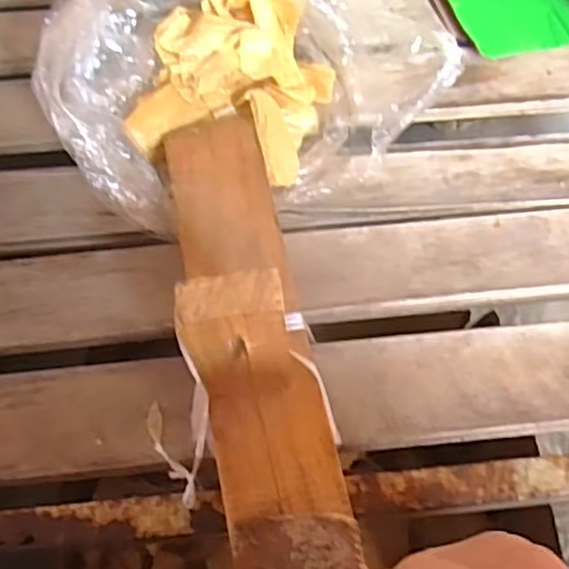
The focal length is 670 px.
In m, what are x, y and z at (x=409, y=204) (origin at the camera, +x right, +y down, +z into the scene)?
(0.079, -0.052, 0.428)

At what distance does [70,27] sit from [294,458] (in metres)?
0.270

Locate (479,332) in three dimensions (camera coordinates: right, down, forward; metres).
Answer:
(0.111, 0.027, 0.391)

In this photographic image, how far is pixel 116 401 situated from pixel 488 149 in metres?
0.289

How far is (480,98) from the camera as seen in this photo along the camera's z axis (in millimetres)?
472

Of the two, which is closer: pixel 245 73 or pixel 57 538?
pixel 57 538

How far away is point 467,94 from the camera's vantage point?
47.2cm

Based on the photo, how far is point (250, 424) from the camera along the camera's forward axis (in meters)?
0.338

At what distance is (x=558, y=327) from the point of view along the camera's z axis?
393 mm

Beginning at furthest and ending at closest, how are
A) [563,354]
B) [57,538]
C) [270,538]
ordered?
1. [563,354]
2. [57,538]
3. [270,538]

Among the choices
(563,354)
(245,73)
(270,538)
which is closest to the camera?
(270,538)

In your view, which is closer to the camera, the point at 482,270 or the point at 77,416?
the point at 77,416

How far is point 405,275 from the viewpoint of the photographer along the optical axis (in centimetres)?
40.3

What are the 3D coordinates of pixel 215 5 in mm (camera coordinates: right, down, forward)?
(-47, -190, 441)

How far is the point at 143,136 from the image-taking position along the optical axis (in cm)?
40.9

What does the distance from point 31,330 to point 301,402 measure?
162mm

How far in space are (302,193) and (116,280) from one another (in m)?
0.126

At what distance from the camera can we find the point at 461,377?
1.243ft

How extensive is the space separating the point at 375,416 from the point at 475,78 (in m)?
0.265

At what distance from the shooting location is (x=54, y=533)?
0.341m

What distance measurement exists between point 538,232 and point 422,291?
0.286 ft

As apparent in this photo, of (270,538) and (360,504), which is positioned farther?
(360,504)

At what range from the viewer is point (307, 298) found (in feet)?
1.271
